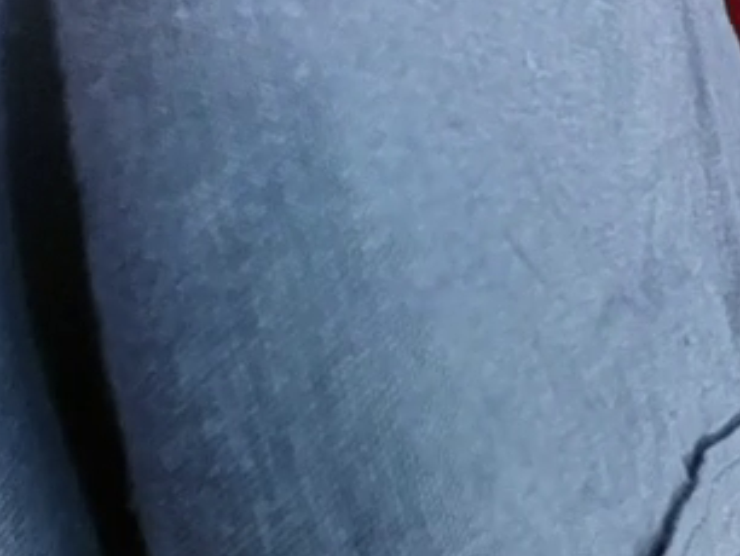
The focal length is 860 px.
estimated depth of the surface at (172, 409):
60 millimetres.
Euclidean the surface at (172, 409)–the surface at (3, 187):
22 millimetres.
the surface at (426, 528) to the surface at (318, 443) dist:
11 millimetres.
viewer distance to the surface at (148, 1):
59 millimetres.
